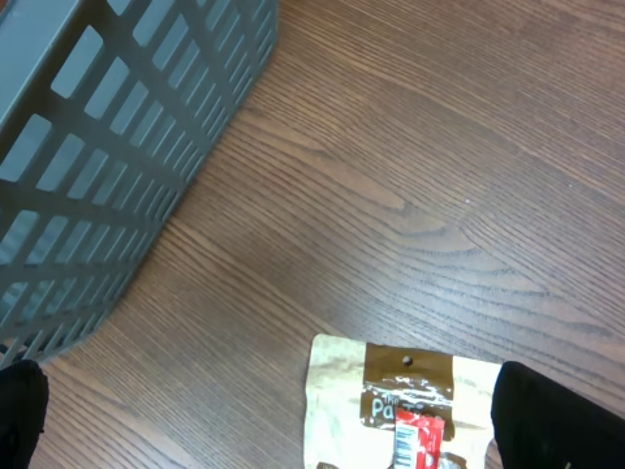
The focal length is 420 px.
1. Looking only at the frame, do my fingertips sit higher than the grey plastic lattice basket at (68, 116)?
No.
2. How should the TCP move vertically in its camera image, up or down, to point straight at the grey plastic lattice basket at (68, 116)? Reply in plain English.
The answer is up.
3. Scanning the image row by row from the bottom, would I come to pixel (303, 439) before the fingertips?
Yes.
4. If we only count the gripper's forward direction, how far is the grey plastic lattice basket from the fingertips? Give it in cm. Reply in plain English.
About 9.2 centimetres.
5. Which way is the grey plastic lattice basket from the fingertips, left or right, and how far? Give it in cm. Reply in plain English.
7.4 centimetres left to line up with the grey plastic lattice basket.
